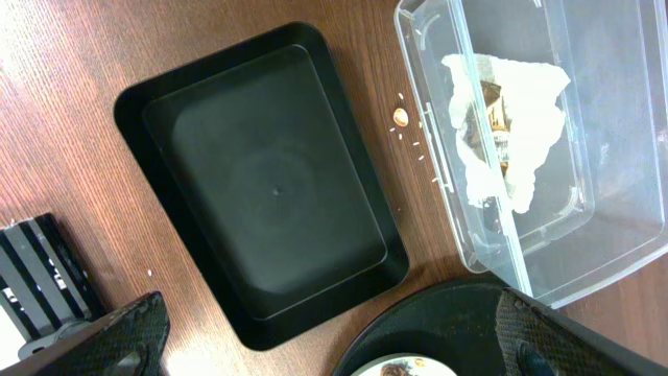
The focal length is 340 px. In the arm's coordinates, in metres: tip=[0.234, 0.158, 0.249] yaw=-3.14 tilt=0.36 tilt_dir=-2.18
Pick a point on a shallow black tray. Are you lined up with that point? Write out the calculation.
Shallow black tray: at (237, 125)
Spot straight below the gripper: (279, 182)
Offset right in the image ≈ -0.041 m
Offset up in the image ≈ 0.056 m
Image right, in the arm's axes = (cos(yaw), sin(yaw)) = (cos(-3.14), sin(-3.14)) = (-1.000, -0.002)
Image up, in the arm's axes = (-sin(yaw), cos(yaw)) = (0.002, -1.000)
Move = offset right × image right + offset up × image up = -0.041 × (-1.000, -0.002) + 0.056 × (0.002, -1.000) = (0.041, -0.056) m
Target = tip + move = (0.234, 0.158) + (0.041, -0.056) = (0.275, 0.102) m
Length of the move = √(0.041² + (-0.056)²) = 0.069 m
Lined up (within 0.02 m)? 0.069 ≥ 0.02, so no
